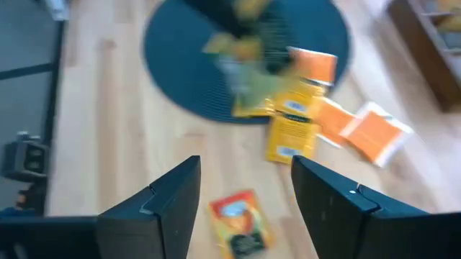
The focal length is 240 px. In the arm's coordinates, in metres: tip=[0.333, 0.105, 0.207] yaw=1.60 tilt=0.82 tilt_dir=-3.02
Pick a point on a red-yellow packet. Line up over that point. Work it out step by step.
Red-yellow packet: pixel (241, 221)
Where the gripper would land: (253, 214)
Error right in the picture: about -0.015 m
Error up in the picture: about -0.009 m
Picture right, in the arm's axes = (cos(yaw), sin(yaw)) = (cos(1.60), sin(1.60)) = (-0.029, 1.000)
Picture up, in the arm's axes = (-sin(yaw), cos(yaw)) = (-1.000, -0.029)
Move = error right * picture right + error up * picture up = -0.015 * (-0.029, 1.000) + (-0.009) * (-1.000, -0.029) = (0.009, -0.015) m
New position = tip + move = (0.333, 0.105) + (0.009, -0.015) = (0.342, 0.090) m
Length of the move = sqrt(0.009^2 + (-0.015)^2) = 0.017 m
Lined up to begin with (within 0.02 m)? 0.017 < 0.02, so yes
